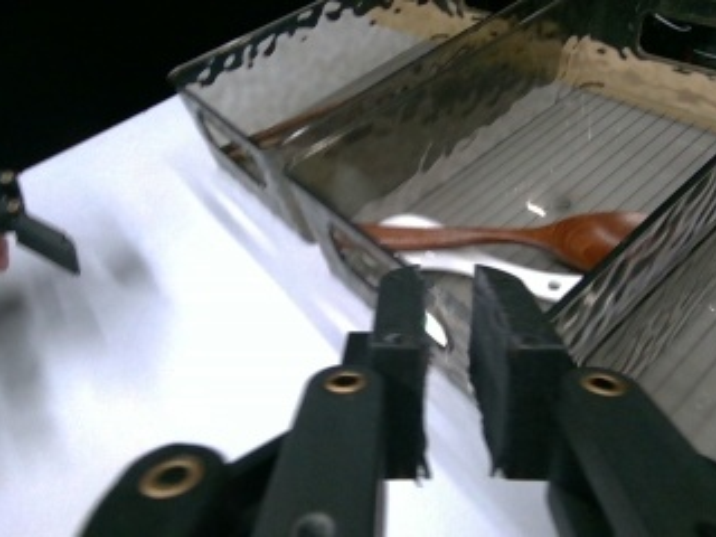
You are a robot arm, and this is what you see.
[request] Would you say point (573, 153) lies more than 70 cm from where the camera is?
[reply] Nope
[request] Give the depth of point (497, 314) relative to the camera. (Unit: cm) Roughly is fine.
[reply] 8 cm
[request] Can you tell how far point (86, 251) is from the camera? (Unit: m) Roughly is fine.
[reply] 0.38 m
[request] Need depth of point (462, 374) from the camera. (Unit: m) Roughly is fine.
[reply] 0.21 m
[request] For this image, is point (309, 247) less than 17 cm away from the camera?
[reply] Nope
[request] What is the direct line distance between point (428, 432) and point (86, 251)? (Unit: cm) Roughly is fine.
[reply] 30 cm
